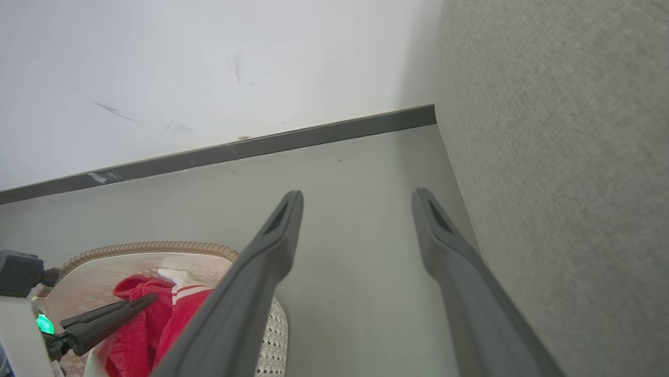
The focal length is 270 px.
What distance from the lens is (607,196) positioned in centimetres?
9.9

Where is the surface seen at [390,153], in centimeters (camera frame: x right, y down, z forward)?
(9.9, -6.3, 48.7)

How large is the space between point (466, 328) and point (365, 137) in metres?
0.480

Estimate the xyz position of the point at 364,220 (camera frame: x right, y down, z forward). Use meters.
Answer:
(0.047, 0.049, 0.430)

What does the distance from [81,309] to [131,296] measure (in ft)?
0.260

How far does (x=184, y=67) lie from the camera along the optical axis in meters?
0.412

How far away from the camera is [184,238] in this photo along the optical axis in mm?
500

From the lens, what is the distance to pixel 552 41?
0.408 ft

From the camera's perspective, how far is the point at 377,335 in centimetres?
34.0

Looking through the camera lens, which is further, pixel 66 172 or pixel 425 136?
pixel 66 172

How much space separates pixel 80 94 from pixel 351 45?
451 millimetres

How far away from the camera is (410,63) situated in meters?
0.400

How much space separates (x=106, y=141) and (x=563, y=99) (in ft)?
2.293

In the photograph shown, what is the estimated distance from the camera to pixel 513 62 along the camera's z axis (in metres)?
0.153

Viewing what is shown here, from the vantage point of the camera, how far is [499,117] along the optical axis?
16.9cm

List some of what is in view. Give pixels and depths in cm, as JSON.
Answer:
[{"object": "seat", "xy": [570, 157], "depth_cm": 11.6}, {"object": "basket", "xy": [154, 247], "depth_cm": 30.6}, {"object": "dark baseboard", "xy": [320, 134], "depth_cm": 52.0}]

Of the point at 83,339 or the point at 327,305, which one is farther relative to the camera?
the point at 327,305

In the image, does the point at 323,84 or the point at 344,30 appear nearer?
the point at 344,30
